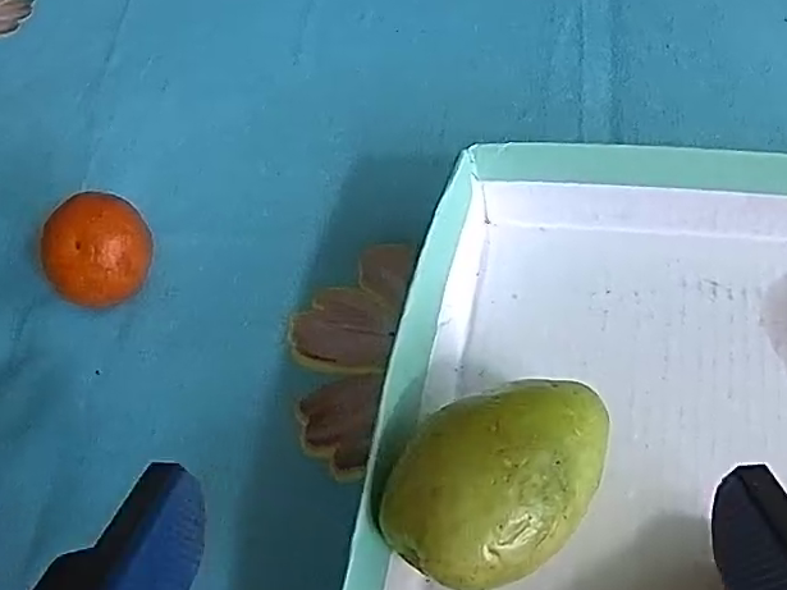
> Would `dist(the smaller orange near 96,238) < dist(the green fruit near 494,481)` evaluate to true, with dist measured from the camera?
no
> For a person standing where the camera is and facing the same way, which hand, right or left, is farther from the smaller orange near 96,238?
right
> Would it be correct to say the green fruit near 494,481 sits farther from the lens than the smaller orange near 96,238?
no
> If the arm carries something sideways from the green fruit near 494,481 to the smaller orange near 96,238, which direction does it move across the picture, right or left?
left
> After mirroring the image top-to-bottom, which would appear higher, the smaller orange near 96,238 or the green fruit near 494,481?
the green fruit
